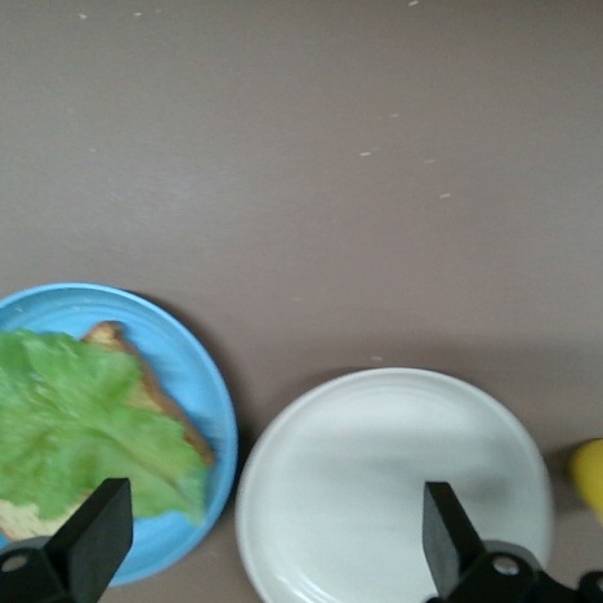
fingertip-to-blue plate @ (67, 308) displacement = 151 millimeters to the left; 42 millimeters up; 173 millimeters forward
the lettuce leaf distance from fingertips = 206 millimeters
